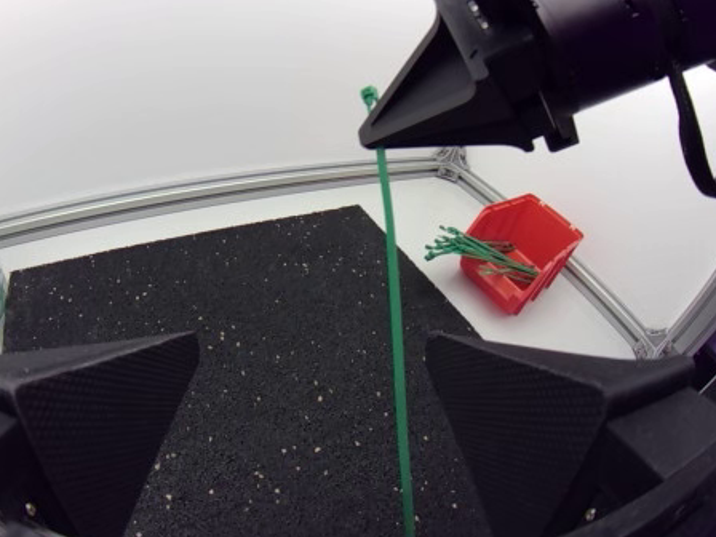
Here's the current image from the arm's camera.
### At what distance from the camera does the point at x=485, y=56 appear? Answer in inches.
4.0

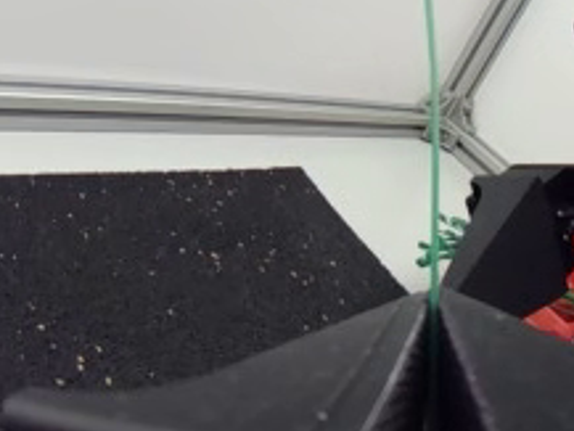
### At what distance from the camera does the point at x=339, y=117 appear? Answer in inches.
31.3

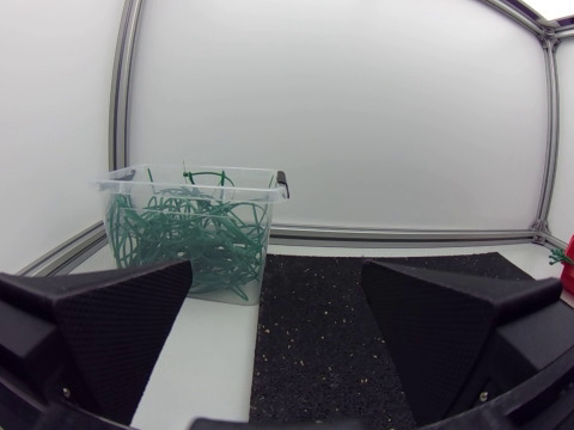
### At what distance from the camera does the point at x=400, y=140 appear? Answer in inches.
23.6

